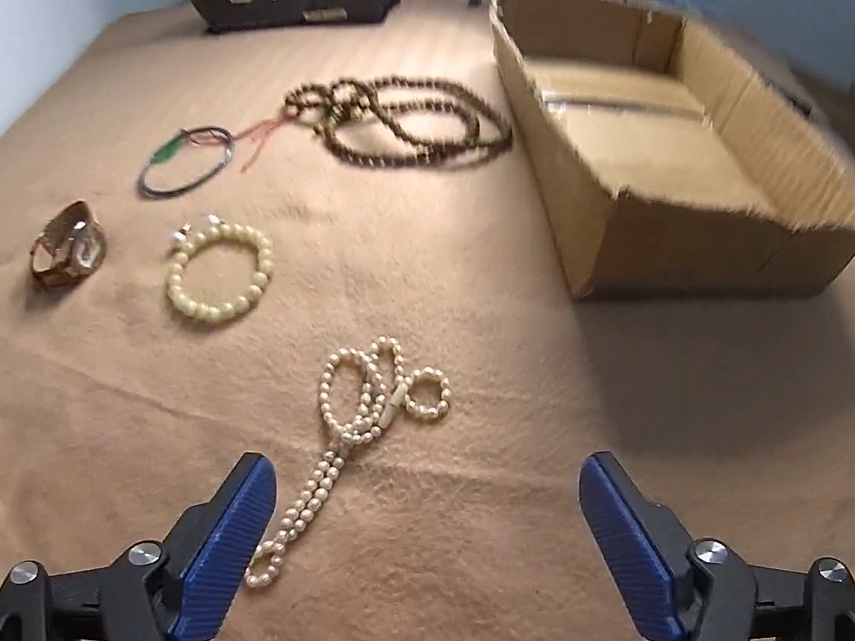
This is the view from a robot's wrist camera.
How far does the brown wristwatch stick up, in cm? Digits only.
2.2

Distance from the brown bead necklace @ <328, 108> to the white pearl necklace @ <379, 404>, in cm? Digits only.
21.3

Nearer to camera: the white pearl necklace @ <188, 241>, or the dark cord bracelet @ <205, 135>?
white pearl necklace

